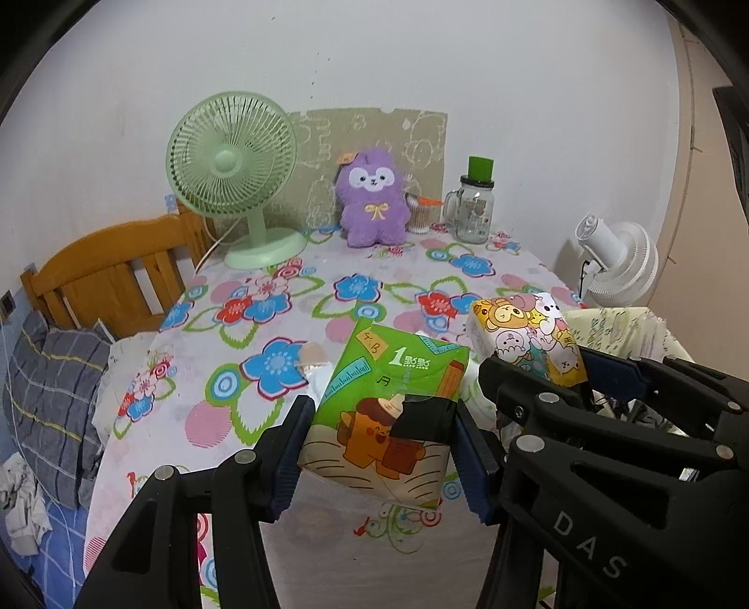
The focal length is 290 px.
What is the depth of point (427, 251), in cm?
53.6
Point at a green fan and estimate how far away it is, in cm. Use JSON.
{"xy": [232, 149], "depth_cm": 31.8}
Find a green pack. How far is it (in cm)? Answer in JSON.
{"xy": [375, 436], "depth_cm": 9.5}
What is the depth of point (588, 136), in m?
0.53
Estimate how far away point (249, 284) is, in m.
0.45
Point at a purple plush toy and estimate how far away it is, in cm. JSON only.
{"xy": [370, 184], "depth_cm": 51.1}
